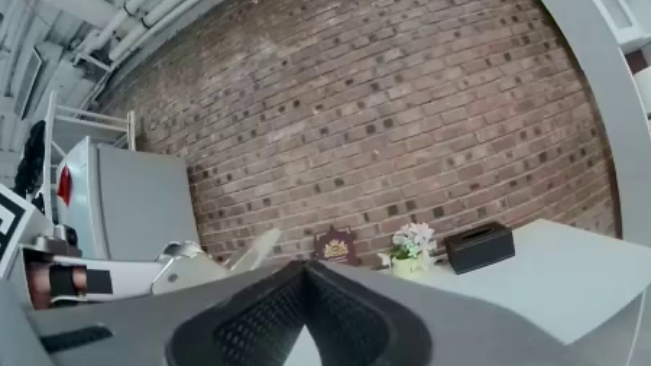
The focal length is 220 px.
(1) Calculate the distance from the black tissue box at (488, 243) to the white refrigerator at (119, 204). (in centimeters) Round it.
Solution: 139
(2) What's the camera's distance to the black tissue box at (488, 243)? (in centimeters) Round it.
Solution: 53
